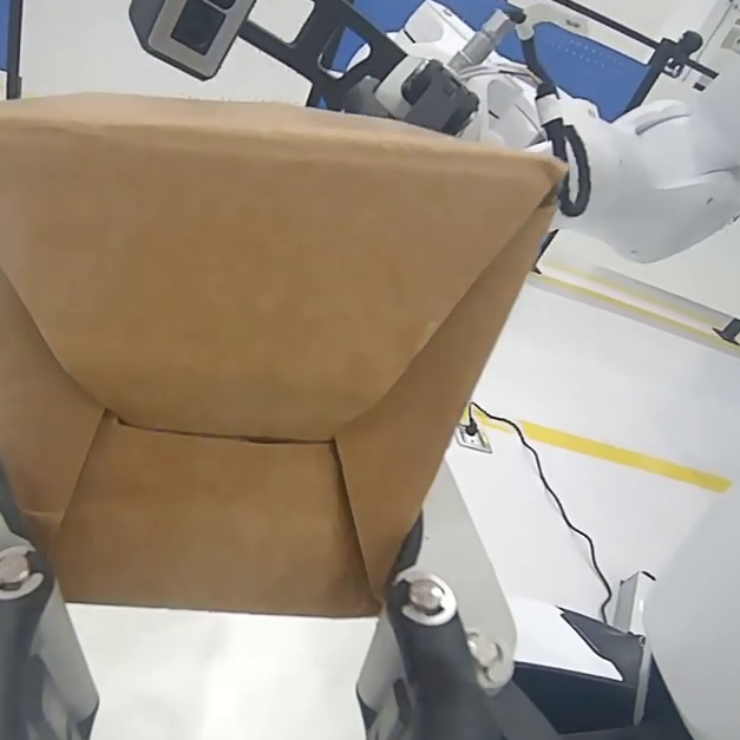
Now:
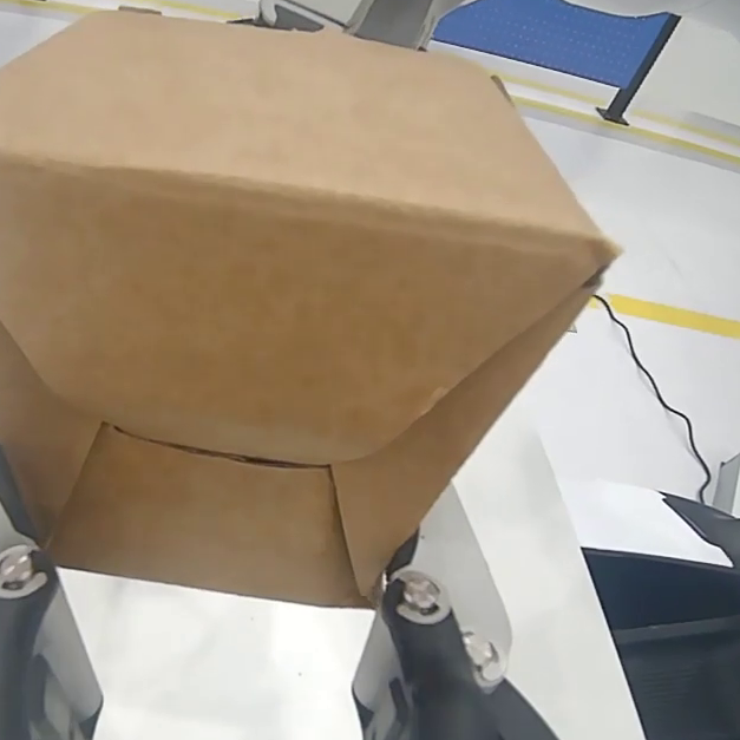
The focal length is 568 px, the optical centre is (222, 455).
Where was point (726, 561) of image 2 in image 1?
[616, 674]
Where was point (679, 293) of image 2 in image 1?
[583, 423]
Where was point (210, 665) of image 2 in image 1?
out of view
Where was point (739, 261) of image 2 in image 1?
[636, 398]
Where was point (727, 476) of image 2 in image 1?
[626, 593]
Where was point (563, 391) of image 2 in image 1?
[481, 507]
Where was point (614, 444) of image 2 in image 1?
[526, 559]
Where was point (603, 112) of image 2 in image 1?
hidden
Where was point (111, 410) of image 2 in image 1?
moved
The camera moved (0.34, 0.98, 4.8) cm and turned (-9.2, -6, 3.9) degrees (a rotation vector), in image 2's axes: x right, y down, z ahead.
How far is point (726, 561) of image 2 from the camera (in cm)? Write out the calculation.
In image 1: (616, 674)
Lens distortion: too large to triangulate
Estimated depth ≈ 67.8 cm
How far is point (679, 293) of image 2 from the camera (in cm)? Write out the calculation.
In image 1: (583, 423)
Lens distortion: too large to triangulate
Estimated depth ≈ 180.7 cm
